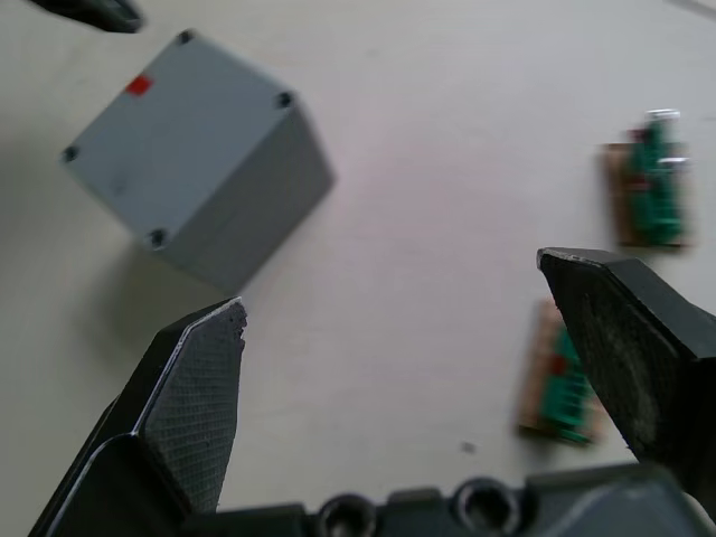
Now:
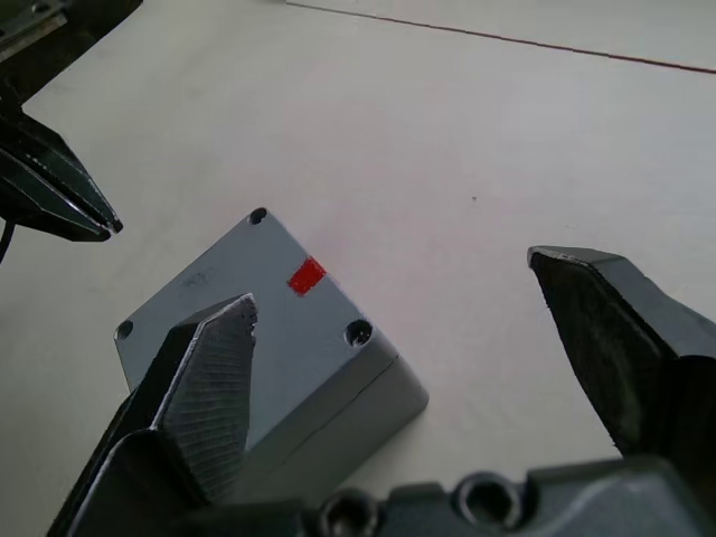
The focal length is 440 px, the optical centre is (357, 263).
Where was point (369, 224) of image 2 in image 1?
[297, 63]
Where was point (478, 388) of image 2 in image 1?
[372, 194]
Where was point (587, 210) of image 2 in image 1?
[475, 66]
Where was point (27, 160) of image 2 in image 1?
out of view
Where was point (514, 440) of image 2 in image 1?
[392, 228]
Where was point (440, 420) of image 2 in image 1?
[342, 215]
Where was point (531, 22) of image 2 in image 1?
out of view
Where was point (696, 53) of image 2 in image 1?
out of view
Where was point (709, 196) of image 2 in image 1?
[564, 62]
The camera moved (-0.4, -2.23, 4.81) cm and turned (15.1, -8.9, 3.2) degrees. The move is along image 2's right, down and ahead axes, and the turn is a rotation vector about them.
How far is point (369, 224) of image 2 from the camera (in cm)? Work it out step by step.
In image 1: (297, 63)
Lens distortion: small
Without the rotation = (297, 63) rotated by (-15.1, 8.9, -3.2) degrees = (361, 193)
Parallax in y = 193 − 224 = -31 px
Pixels from centre = 193 − 263 = -70 px
Depth = (focal length × move down − pixels from centre × move ahead) ÷ parallax = (440 × (-2.23) − (-70) × 4.81) ÷ (-31) = (-981.2 − (-336.7)) ÷ (-31) = -644.5 ÷ (-31) = 20.8 cm
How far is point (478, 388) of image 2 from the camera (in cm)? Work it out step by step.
In image 1: (372, 194)
Lens distortion: small
Without the rotation = (372, 194) rotated by (-15.1, 8.9, -3.2) degrees = (441, 308)
Parallax in y = 308 − 388 = -80 px
Pixels from centre = 308 − 263 = 45 px
Depth = (focal length × move down − pixels from centre × move ahead) ÷ parallax = (440 × (-2.23) − 45 × 4.81) ÷ (-80) = (-981.2 − 216.45) ÷ (-80) = -1197.65 ÷ (-80) = 15.0 cm
